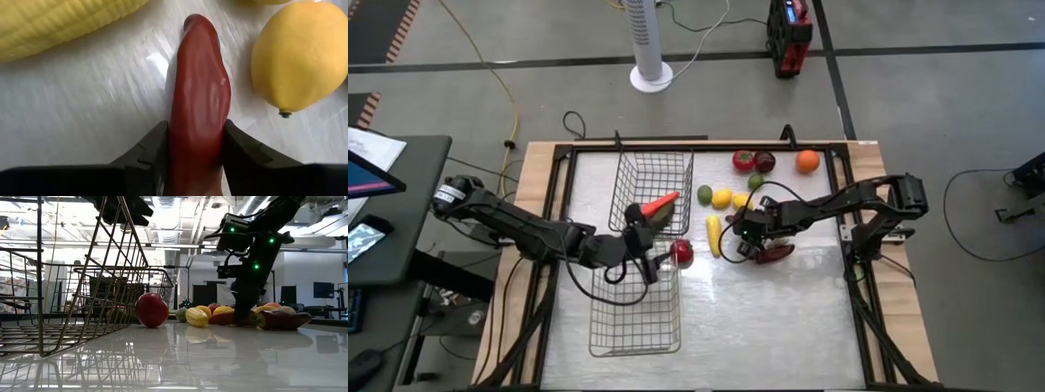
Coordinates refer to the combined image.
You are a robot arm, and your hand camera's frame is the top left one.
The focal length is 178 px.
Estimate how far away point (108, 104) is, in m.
0.121
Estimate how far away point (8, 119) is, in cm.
11.1
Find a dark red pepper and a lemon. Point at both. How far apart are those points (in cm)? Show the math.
Dark red pepper: at (197, 103), depth ≈ 9.1 cm
Lemon: at (302, 54), depth ≈ 9.5 cm
Gap in the image plane ≈ 6.3 cm
Depth gap = 9.5 − 9.1 = 0.4 cm
Straight-line distance = √(gap in the image plane² + depth gap²) = √(6.3² + 0.4²) = 6.3 cm
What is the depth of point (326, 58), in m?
0.093
